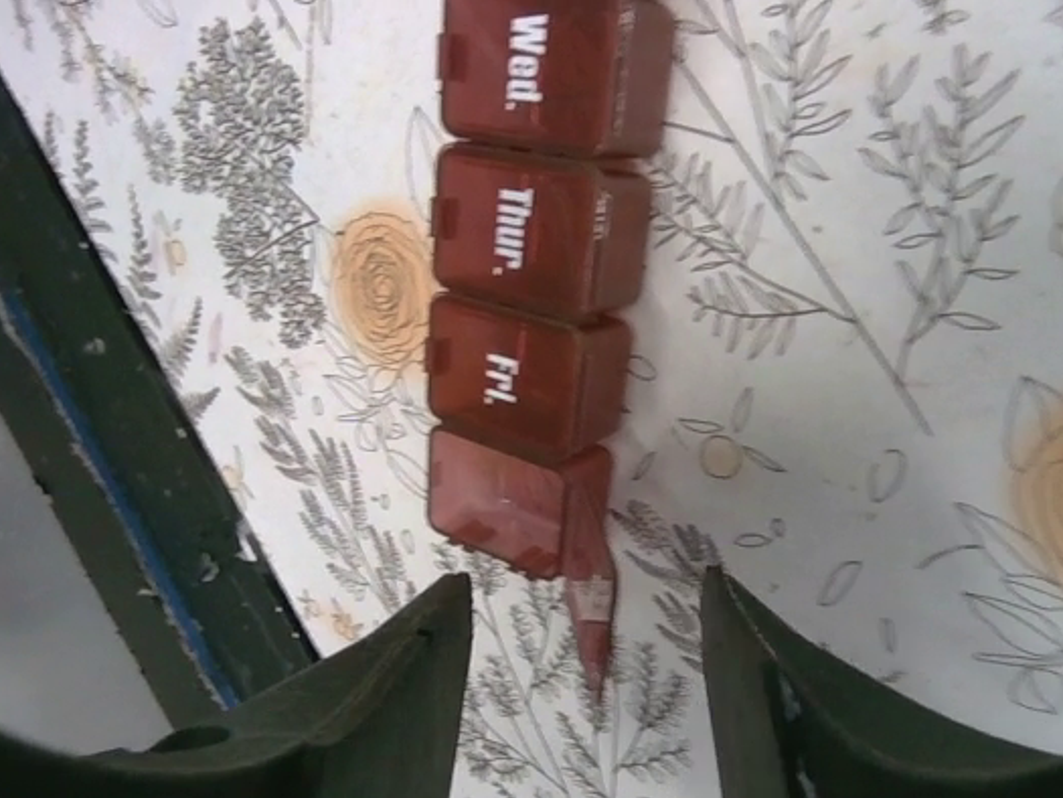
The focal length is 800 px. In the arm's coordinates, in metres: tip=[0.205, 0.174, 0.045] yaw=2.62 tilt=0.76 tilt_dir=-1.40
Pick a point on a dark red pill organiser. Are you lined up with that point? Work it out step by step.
Dark red pill organiser: at (545, 73)
Where the gripper would land if it went straight down: (670, 534)
Offset right in the image ≈ -0.014 m
Offset up in the image ≈ 0.090 m
Image right, in the arm's axes = (cos(yaw), sin(yaw)) = (cos(2.62), sin(2.62)) = (-0.867, 0.498)
Image up, in the arm's axes = (-sin(yaw), cos(yaw)) = (-0.498, -0.867)
Move = offset right * image right + offset up * image up = -0.014 * (-0.867, 0.498) + 0.090 * (-0.498, -0.867) = (-0.033, -0.085) m
Target = tip + move = (0.205, 0.174) + (-0.033, -0.085) = (0.172, 0.089) m
Distance to move = sqrt((-0.033)^2 + (-0.085)^2) = 0.091 m
Lined up (within 0.02 m)? 0.091 >= 0.02, so no
